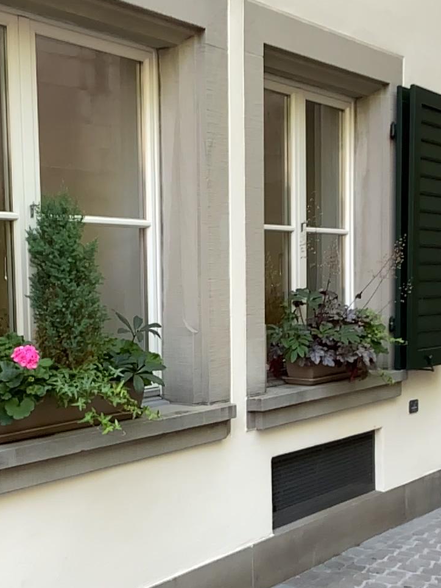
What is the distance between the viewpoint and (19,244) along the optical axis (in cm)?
346

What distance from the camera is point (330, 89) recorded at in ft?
16.7

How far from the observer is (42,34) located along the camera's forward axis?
3591 millimetres

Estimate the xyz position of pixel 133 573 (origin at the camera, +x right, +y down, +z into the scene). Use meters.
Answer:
(-0.33, 1.06, 3.65)

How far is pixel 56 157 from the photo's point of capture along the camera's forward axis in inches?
169

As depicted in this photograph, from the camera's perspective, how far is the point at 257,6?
170 inches

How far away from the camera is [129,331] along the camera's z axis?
12.5 ft

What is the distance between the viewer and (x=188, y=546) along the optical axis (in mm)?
3936

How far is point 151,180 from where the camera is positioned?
4035 millimetres

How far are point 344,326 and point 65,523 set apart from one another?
2.11 meters

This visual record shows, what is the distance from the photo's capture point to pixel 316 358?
4.72m

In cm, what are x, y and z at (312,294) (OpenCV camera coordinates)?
(47, 0, 501)

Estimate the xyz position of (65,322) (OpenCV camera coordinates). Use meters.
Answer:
(-0.54, 0.10, 3.42)

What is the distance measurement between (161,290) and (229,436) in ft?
2.29
